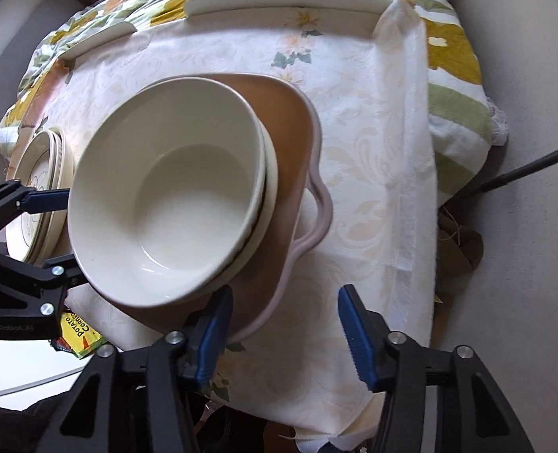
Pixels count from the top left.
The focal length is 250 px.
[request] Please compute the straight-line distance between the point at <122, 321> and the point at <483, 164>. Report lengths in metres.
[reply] Around 0.645 metres, point to point.
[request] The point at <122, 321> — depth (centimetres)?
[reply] It's 18.1 centimetres away.
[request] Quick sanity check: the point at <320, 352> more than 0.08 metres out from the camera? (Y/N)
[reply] Y
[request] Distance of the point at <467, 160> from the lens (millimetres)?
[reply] Looks like 358 millimetres.
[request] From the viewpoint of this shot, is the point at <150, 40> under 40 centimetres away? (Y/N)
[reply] Y
